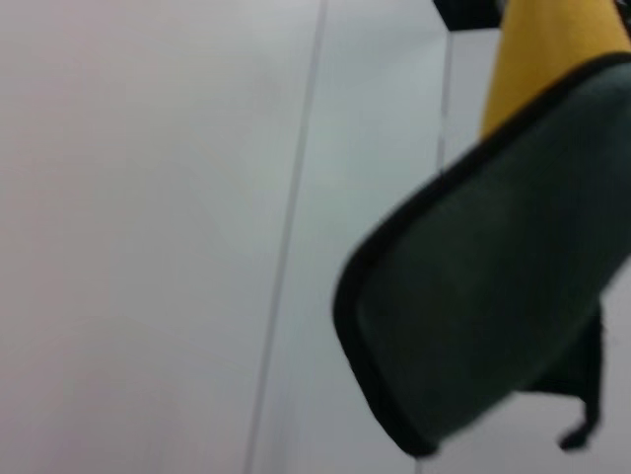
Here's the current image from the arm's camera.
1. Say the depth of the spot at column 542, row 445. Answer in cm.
The camera is 78cm from the spot at column 542, row 445.
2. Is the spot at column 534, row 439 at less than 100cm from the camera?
Yes
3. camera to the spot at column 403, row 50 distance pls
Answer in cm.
The depth is 86cm.
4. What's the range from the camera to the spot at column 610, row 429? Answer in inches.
Depth: 30in.
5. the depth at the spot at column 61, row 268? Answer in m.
The depth is 0.36m.
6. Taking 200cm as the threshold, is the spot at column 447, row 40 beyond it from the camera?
No
